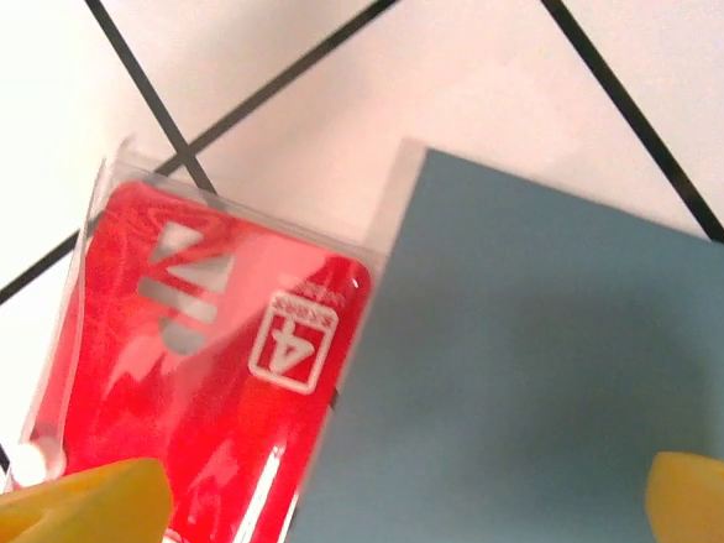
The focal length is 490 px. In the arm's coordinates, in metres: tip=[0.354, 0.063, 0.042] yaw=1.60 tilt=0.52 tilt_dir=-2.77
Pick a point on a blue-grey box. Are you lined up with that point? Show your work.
Blue-grey box: at (556, 396)
Spot straight below the gripper: (428, 440)
Error right in the picture ≈ 0.031 m
Error up in the picture ≈ 0.012 m
Picture right, in the arm's axes = (cos(yaw), sin(yaw)) = (cos(1.60), sin(1.60)) = (-0.029, 1.000)
Picture up, in the arm's axes = (-sin(yaw), cos(yaw)) = (-1.000, -0.029)
Move = error right × picture right + error up × picture up = 0.031 × (-0.029, 1.000) + 0.012 × (-1.000, -0.029) = (-0.013, 0.031) m
New position = tip + move = (0.354, 0.063) + (-0.013, 0.031) = (0.341, 0.094) m
Length of the move = √((-0.013)² + 0.031²) = 0.034 m
Lined up (within 0.02 m)? 0.034 ≥ 0.02, so no
